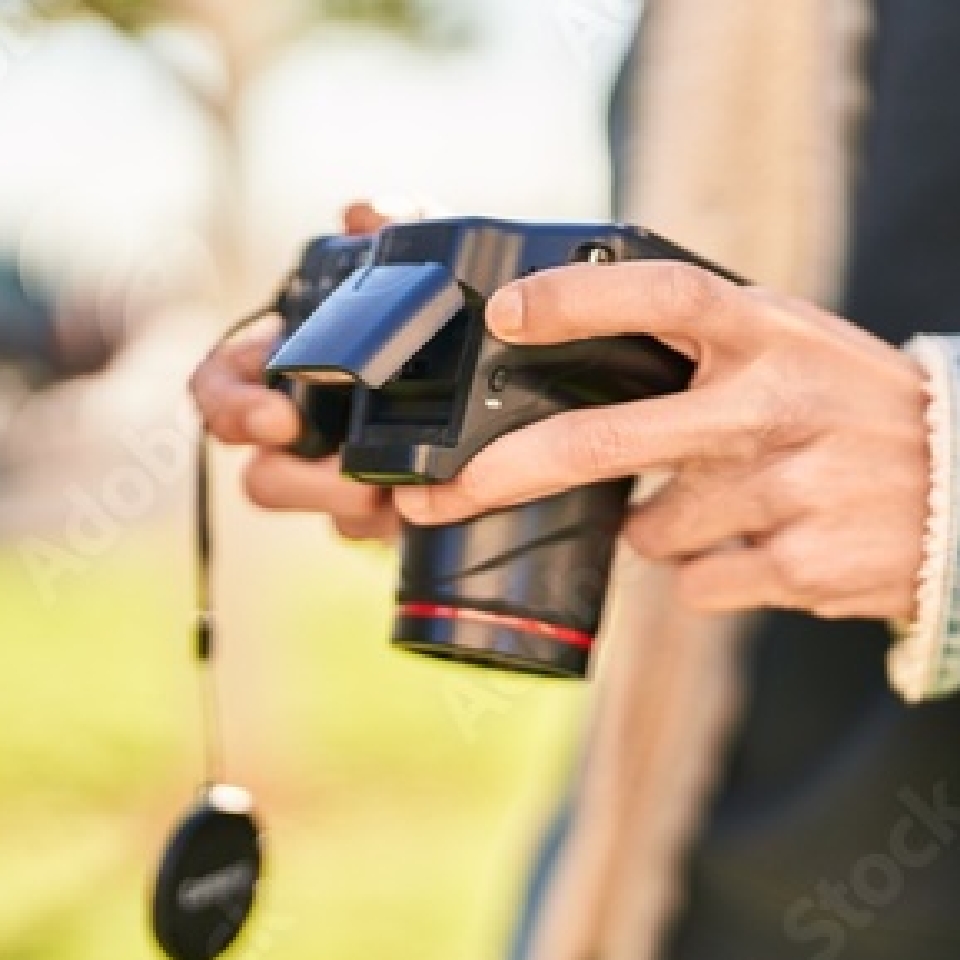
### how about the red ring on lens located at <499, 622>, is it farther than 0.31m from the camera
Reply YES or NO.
YES

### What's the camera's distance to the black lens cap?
About 0.784m

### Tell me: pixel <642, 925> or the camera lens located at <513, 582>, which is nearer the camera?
The camera lens located at <513, 582>

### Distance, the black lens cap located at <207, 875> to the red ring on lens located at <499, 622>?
About 0.135m

